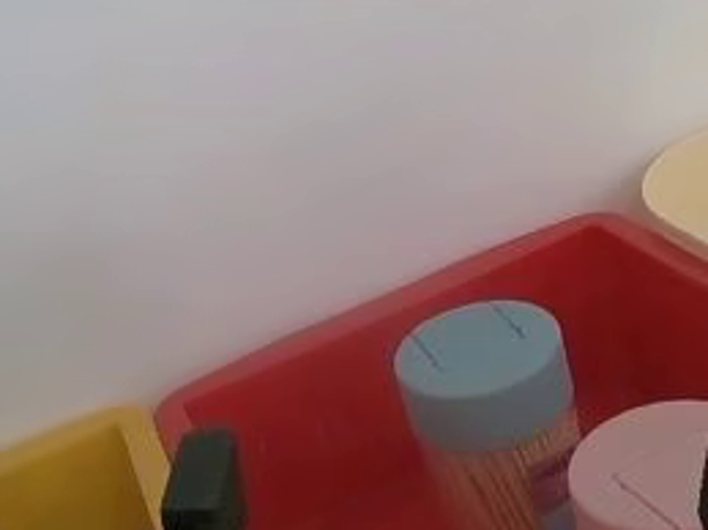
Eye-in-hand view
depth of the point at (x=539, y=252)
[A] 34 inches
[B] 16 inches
B
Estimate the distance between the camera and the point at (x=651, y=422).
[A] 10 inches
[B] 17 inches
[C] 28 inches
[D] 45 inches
A
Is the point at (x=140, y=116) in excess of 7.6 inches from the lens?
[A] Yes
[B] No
A
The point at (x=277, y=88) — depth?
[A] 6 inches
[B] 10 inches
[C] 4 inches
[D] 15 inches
D
